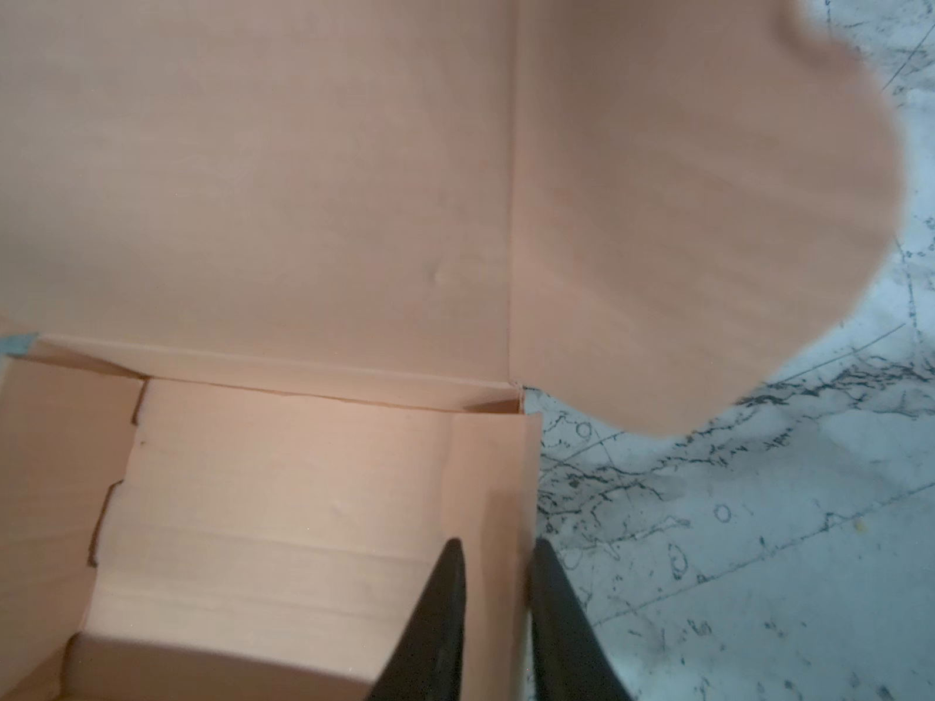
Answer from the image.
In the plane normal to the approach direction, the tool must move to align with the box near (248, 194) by 3.6 cm to the left and 8.0 cm up.
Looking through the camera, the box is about 5.5 cm away.
